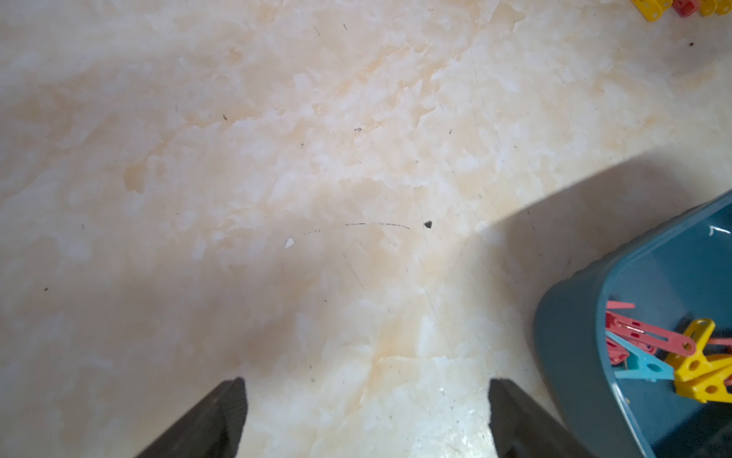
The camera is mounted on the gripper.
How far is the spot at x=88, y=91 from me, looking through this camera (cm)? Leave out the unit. 19.1
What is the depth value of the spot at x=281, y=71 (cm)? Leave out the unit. 22.0
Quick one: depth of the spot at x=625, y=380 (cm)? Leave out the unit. 20.0
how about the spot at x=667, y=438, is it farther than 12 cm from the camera yes
